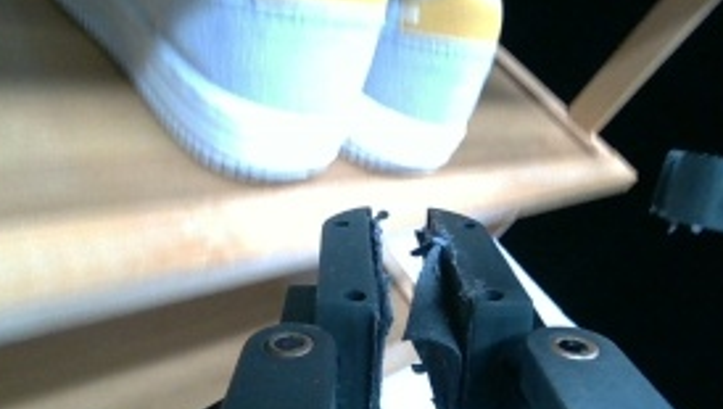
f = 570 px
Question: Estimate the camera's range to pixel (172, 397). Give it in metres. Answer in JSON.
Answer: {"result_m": 0.304}

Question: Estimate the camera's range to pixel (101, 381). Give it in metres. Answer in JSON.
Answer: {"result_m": 0.291}

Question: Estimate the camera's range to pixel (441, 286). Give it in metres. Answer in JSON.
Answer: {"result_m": 0.091}

